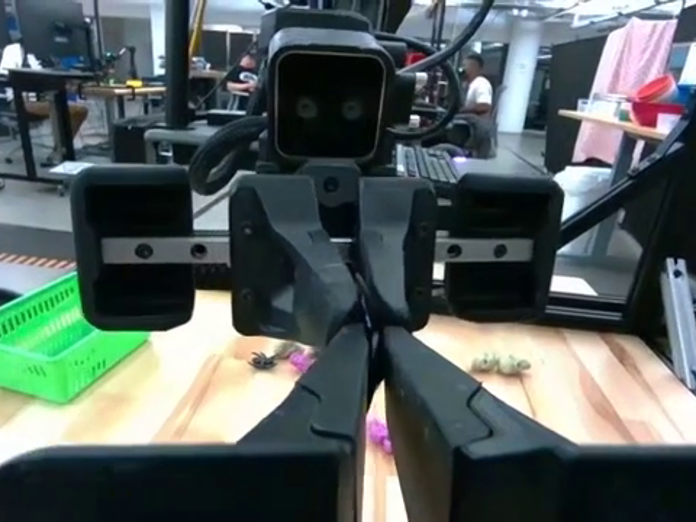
1. distance camera pixel (253, 411)
Answer in m.
~0.411 m.
2. distance camera pixel (83, 63)
Answer in m.
~3.730 m.
3. distance camera pixel (179, 428)
Answer in m.
~0.383 m.
4. distance camera pixel (647, 164)
Answer in m.
~0.535 m.
5. distance camera pixel (170, 473)
Answer in m.
~0.034 m.
6. distance camera pixel (627, 129)
Answer in m.
~2.247 m.
7. What's the camera's distance to pixel (158, 79), in m?
~4.954 m.
